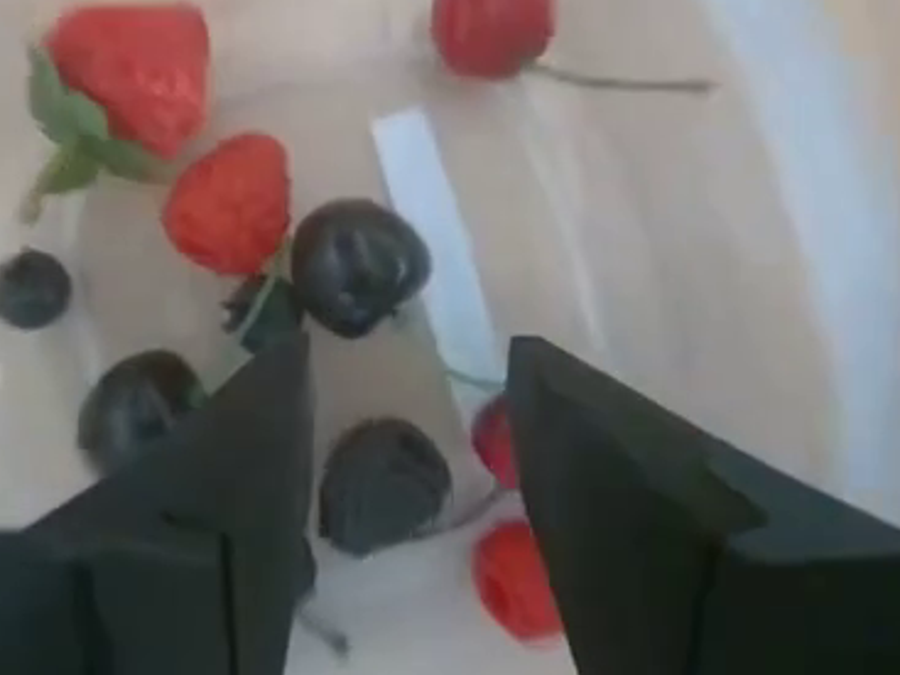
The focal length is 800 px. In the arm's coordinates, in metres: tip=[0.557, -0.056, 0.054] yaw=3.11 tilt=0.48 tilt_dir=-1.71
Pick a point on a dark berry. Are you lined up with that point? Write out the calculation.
Dark berry: pixel (383, 482)
Where the gripper would land: (373, 387)
Gap right in the image ≈ 0.001 m
Gap up in the image ≈ -0.017 m
Image right, in the arm's axes = (cos(yaw), sin(yaw)) = (cos(3.11), sin(3.11)) = (-1.000, 0.032)
Image up, in the arm's axes = (-sin(yaw), cos(yaw)) = (-0.032, -1.000)
Move = gap right * image right + gap up * image up = 0.001 * (-1.000, 0.032) + (-0.017) * (-0.032, -1.000) = (0.000, 0.017) m
Target = tip + move = (0.557, -0.056) + (0.000, 0.017) = (0.557, -0.039) m
Distance to move = sqrt(0.000^2 + 0.017^2) = 0.017 m
Lined up (within 0.02 m)? 0.017 < 0.02, so yes
